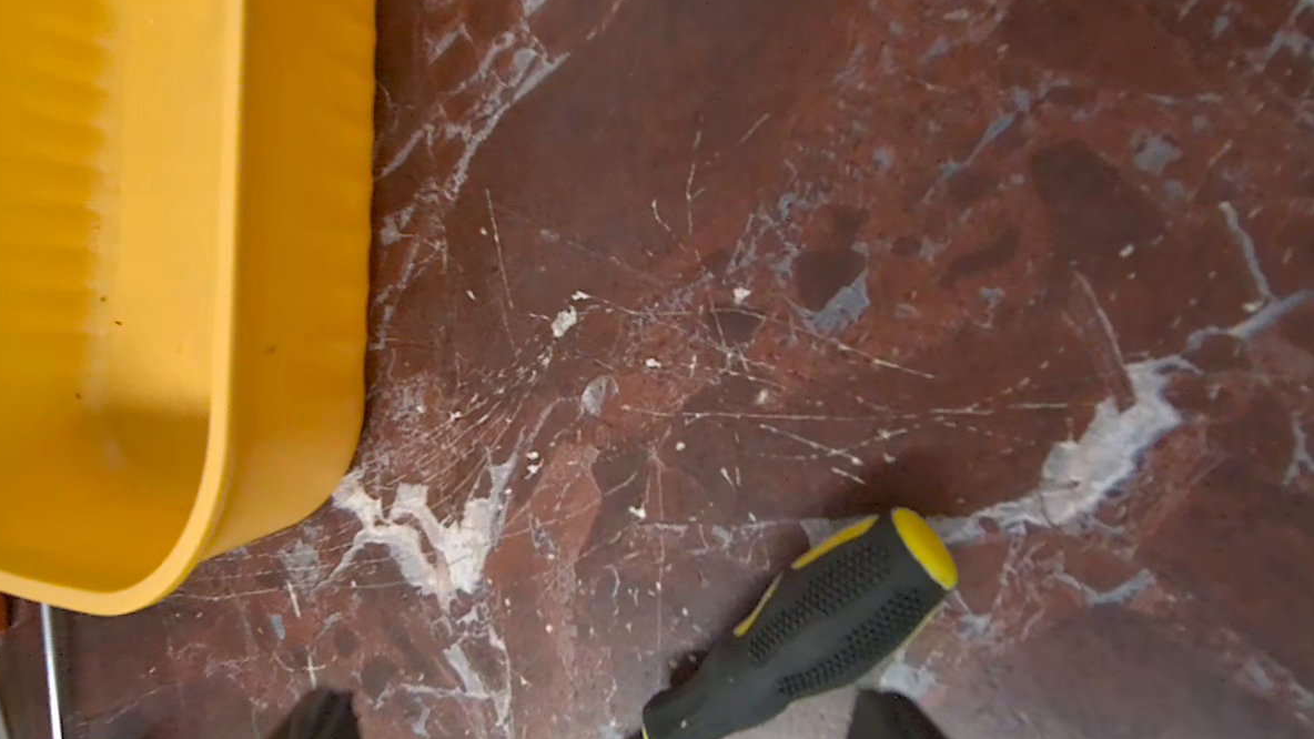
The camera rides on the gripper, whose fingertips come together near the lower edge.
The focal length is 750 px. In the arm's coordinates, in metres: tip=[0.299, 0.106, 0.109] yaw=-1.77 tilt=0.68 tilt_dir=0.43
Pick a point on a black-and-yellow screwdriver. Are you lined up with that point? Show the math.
Black-and-yellow screwdriver: pixel (805, 641)
Where the gripper would land if it went straight down: (780, 538)
Gap right in the picture ≈ 0.010 m
Gap up in the picture ≈ -0.015 m
Picture right, in the arm's axes = (cos(yaw), sin(yaw)) = (cos(-1.77), sin(-1.77)) = (-0.198, -0.980)
Picture up, in the arm's axes = (-sin(yaw), cos(yaw)) = (0.980, -0.198)
Move = gap right * picture right + gap up * picture up = 0.010 * (-0.198, -0.980) + (-0.015) * (0.980, -0.198) = (-0.017, -0.007) m
Goal = tip + move = (0.299, 0.106) + (-0.017, -0.007) = (0.282, 0.099) m
Length of the move = sqrt((-0.017)^2 + (-0.007)^2) = 0.018 m
Lined up (within 0.02 m)? 0.018 < 0.02, so yes
